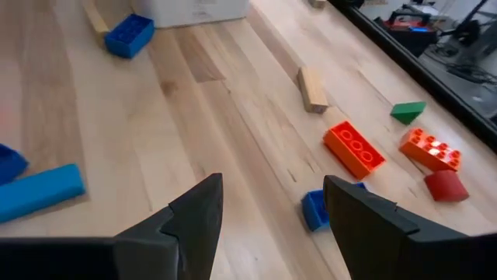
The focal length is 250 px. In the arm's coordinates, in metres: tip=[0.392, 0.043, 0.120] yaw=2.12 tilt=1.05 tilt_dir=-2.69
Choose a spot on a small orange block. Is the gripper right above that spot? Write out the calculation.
Small orange block: at (430, 152)
Spot straight below the gripper: (240, 259)
Offset right in the picture ≈ 0.223 m
Offset up in the picture ≈ 0.125 m
Picture right, in the arm's axes = (cos(yaw), sin(yaw)) = (cos(2.12), sin(2.12)) = (-0.522, 0.853)
Picture up, in the arm's axes = (-sin(yaw), cos(yaw)) = (-0.853, -0.522)
Move = offset right × picture right + offset up × picture up = 0.223 × (-0.522, 0.853) + 0.125 × (-0.853, -0.522) = (-0.223, 0.125) m
Target = tip + move = (0.392, 0.043) + (-0.223, 0.125) = (0.169, 0.168) m
Length of the move = √((-0.223)² + 0.125²) = 0.256 m
Lined up (within 0.02 m)? 0.256 ≥ 0.02, so no
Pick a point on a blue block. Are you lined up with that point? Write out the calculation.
Blue block: at (36, 191)
Spot straight below the gripper: (240, 259)
Offset right in the picture ≈ -0.161 m
Offset up in the picture ≈ 0.034 m
Picture right, in the arm's axes = (cos(yaw), sin(yaw)) = (cos(2.12), sin(2.12)) = (-0.522, 0.853)
Picture up, in the arm's axes = (-sin(yaw), cos(yaw)) = (-0.853, -0.522)
Move = offset right × picture right + offset up × picture up = -0.161 × (-0.522, 0.853) + 0.034 × (-0.853, -0.522) = (0.055, -0.155) m
Target = tip + move = (0.392, 0.043) + (0.055, -0.155) = (0.447, -0.112) m
Length of the move = √(0.055² + (-0.155)²) = 0.164 m
Lined up (within 0.02 m)? 0.164 ≥ 0.02, so no
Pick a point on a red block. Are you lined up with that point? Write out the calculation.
Red block: at (444, 183)
Spot straight below the gripper: (240, 259)
Offset right in the picture ≈ 0.225 m
Offset up in the picture ≈ 0.085 m
Picture right, in the arm's axes = (cos(yaw), sin(yaw)) = (cos(2.12), sin(2.12)) = (-0.522, 0.853)
Picture up, in the arm's axes = (-sin(yaw), cos(yaw)) = (-0.853, -0.522)
Move = offset right × picture right + offset up × picture up = 0.225 × (-0.522, 0.853) + 0.085 × (-0.853, -0.522) = (-0.190, 0.148) m
Target = tip + move = (0.392, 0.043) + (-0.190, 0.148) = (0.202, 0.191) m
Length of the move = √((-0.190)² + 0.148²) = 0.241 m
Lined up (within 0.02 m)? 0.241 ≥ 0.02, so no
